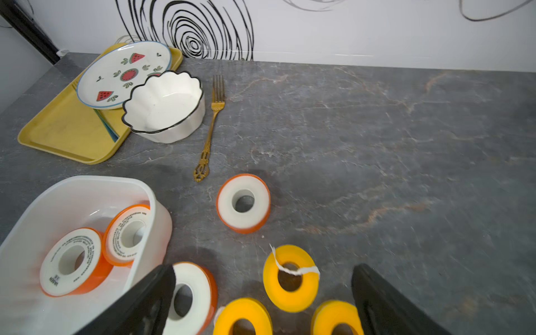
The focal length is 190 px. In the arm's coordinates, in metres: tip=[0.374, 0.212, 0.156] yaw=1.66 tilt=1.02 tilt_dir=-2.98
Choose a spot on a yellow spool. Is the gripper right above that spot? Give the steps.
Yellow spool: pixel (291, 278)
Spot straight below the gripper: (276, 283)
Error right in the image ≈ 0.016 m
Error up in the image ≈ 0.006 m
Image right, in the arm's axes = (cos(yaw), sin(yaw)) = (cos(1.66), sin(1.66)) = (-0.089, 0.996)
Image up, in the arm's axes = (-sin(yaw), cos(yaw)) = (-0.996, -0.089)
Move = error right * image right + error up * image up = 0.016 * (-0.089, 0.996) + 0.006 * (-0.996, -0.089) = (-0.007, 0.015) m
Goal = tip + move = (0.374, 0.212) + (-0.007, 0.015) = (0.367, 0.227) m
Length of the move = sqrt((-0.007)^2 + 0.015^2) = 0.017 m
Lined up (within 0.02 m)? 0.017 < 0.02, so yes
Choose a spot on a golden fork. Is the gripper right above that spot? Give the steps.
Golden fork: pixel (212, 122)
Spot straight below the gripper: (276, 283)
Error right in the image ≈ -0.107 m
Error up in the image ≈ 0.236 m
Image right, in the arm's axes = (cos(yaw), sin(yaw)) = (cos(1.66), sin(1.66)) = (-0.089, 0.996)
Image up, in the arm's axes = (-sin(yaw), cos(yaw)) = (-0.996, -0.089)
Move = error right * image right + error up * image up = -0.107 * (-0.089, 0.996) + 0.236 * (-0.996, -0.089) = (-0.226, -0.128) m
Goal = tip + move = (0.374, 0.212) + (-0.226, -0.128) = (0.148, 0.084) m
Length of the move = sqrt((-0.226)^2 + (-0.128)^2) = 0.260 m
Lined up (within 0.02 m)? 0.260 >= 0.02, so no
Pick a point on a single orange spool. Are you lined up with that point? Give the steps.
Single orange spool: pixel (243, 203)
Spot straight below the gripper: (276, 283)
Error right in the image ≈ -0.046 m
Error up in the image ≈ 0.093 m
Image right, in the arm's axes = (cos(yaw), sin(yaw)) = (cos(1.66), sin(1.66)) = (-0.089, 0.996)
Image up, in the arm's axes = (-sin(yaw), cos(yaw)) = (-0.996, -0.089)
Move = error right * image right + error up * image up = -0.046 * (-0.089, 0.996) + 0.093 * (-0.996, -0.089) = (-0.089, -0.054) m
Goal = tip + move = (0.374, 0.212) + (-0.089, -0.054) = (0.285, 0.158) m
Length of the move = sqrt((-0.089)^2 + (-0.054)^2) = 0.104 m
Lined up (within 0.02 m)? 0.104 >= 0.02, so no
